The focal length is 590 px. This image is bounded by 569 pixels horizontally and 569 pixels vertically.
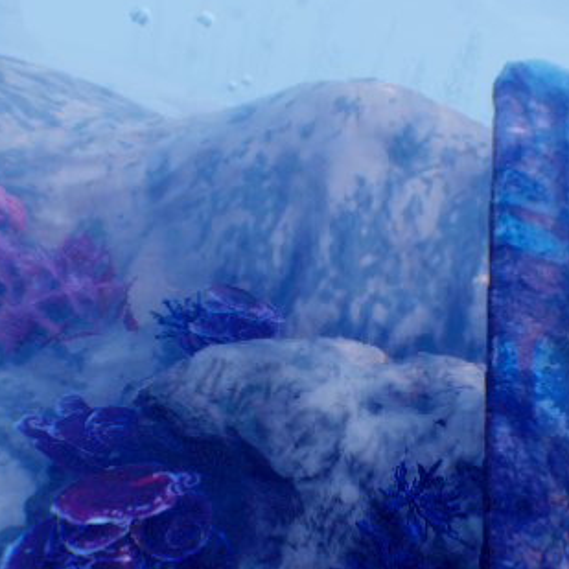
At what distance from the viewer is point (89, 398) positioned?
619cm

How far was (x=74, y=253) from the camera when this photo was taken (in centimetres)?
717

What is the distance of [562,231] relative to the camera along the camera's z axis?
4448mm

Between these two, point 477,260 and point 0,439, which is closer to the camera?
point 0,439

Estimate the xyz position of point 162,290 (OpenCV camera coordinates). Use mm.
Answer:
(-1388, 124, 7268)

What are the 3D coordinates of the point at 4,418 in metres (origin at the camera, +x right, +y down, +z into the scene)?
(-2.59, 1.31, 5.77)

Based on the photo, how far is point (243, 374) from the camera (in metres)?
4.85

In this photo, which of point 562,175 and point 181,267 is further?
point 181,267

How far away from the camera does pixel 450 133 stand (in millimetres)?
8062

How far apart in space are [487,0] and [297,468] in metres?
55.5

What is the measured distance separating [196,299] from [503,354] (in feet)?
13.8

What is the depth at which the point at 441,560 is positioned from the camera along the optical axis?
149 inches

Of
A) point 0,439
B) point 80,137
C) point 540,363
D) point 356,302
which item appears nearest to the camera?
point 540,363

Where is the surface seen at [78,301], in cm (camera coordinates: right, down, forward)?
(-217, 24, 671)

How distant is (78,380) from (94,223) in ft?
7.94

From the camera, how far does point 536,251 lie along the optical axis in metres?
4.30

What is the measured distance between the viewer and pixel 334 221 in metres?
7.34

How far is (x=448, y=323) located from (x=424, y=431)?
2.27 metres

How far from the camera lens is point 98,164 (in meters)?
8.85

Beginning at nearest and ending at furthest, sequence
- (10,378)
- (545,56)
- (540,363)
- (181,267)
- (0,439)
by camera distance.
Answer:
(540,363), (0,439), (10,378), (181,267), (545,56)

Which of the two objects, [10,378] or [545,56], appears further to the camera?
[545,56]

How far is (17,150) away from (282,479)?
6.44 metres

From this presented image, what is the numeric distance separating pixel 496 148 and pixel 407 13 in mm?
75188
